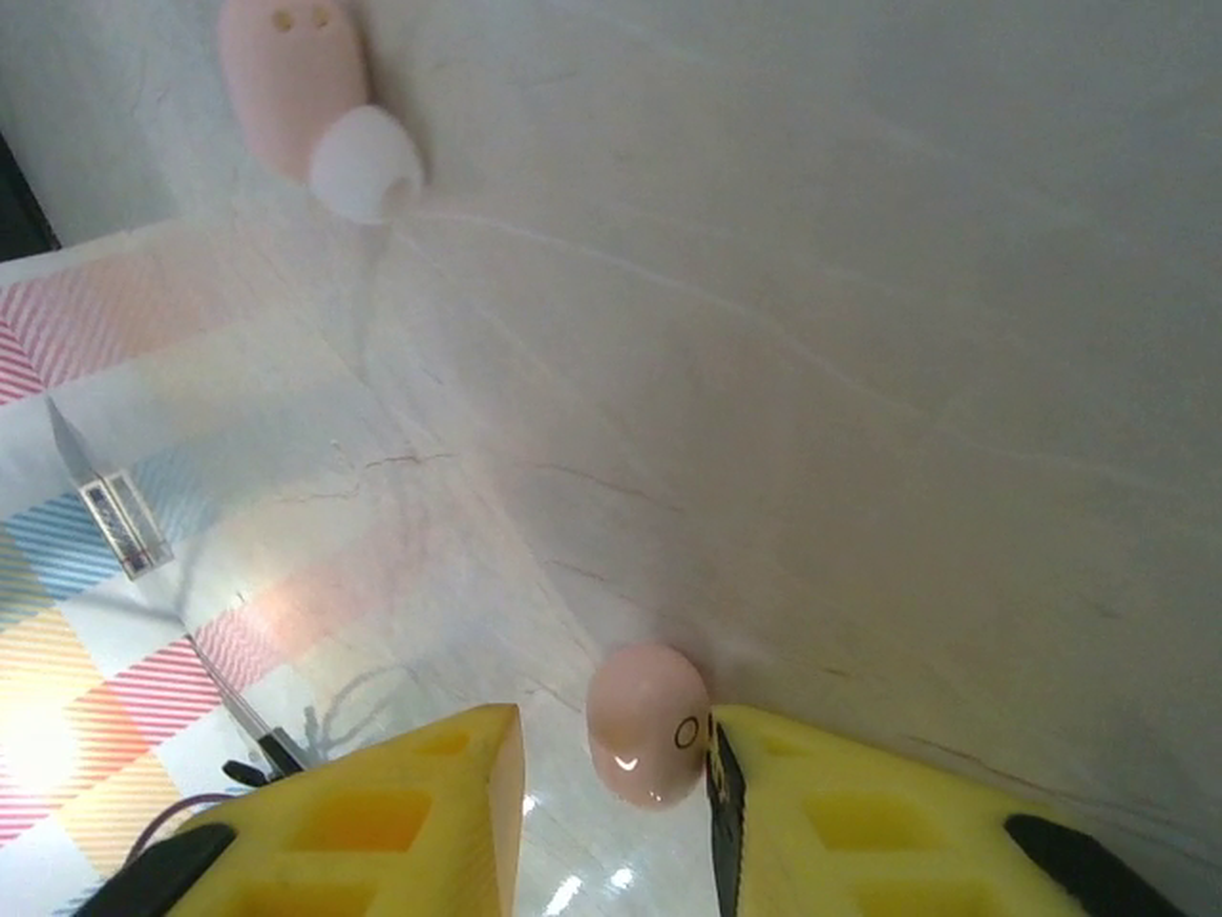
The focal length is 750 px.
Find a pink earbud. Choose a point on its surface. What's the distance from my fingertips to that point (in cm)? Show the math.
Where the fingertips would meet: at (614, 744), depth ≈ 9.3 cm
Pink earbud: at (646, 702), depth ≈ 9.1 cm
Forward = object depth - fingertip depth = 9.1 - 9.3 = -0.2 cm
Right of the fingertips ≈ 0.4 cm
Down from the fingertips ≈ -0.6 cm
Total distance = √(forward² + right² + down²) = √((-0.2)² + 0.4² + (-0.6)²) = 0.7 cm
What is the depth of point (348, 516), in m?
0.172
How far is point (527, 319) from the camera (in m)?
0.088
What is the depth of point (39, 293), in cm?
37.4
